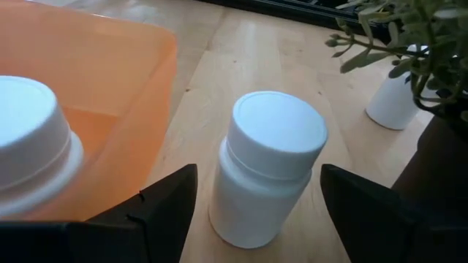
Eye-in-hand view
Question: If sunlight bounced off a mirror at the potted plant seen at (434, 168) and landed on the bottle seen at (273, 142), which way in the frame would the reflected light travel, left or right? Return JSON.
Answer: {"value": "left"}

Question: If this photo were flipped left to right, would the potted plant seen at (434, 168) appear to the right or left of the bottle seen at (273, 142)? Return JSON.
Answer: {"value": "left"}

